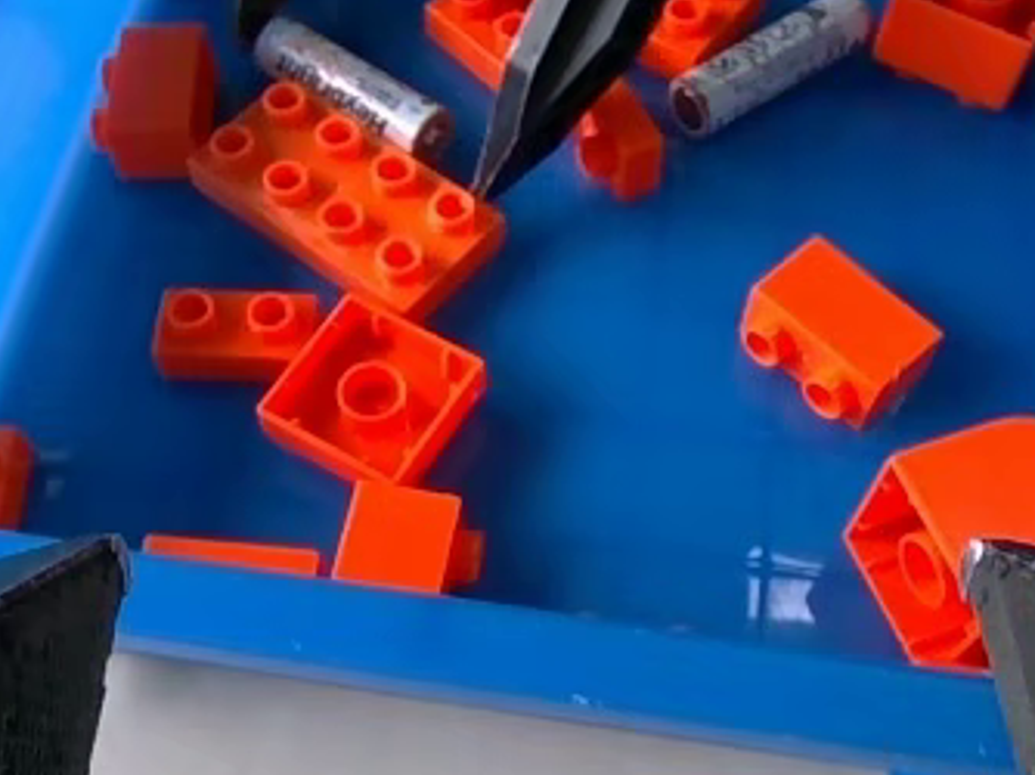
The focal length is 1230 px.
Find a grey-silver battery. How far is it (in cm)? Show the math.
Location: (791, 48)
Edge pixels: (676, 116), (866, 5)
Span in the image = sqrt((866 - 676)^2 + (116 - 5)^2) = 220 px
Real span ≈ 4.5 cm
Distance from the camera = focal length * real span / span in the image = 1230 * 4.5 / 220 = 25.2 cm
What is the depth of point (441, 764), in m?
0.196
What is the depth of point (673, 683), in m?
0.147
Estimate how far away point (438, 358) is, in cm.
21.4
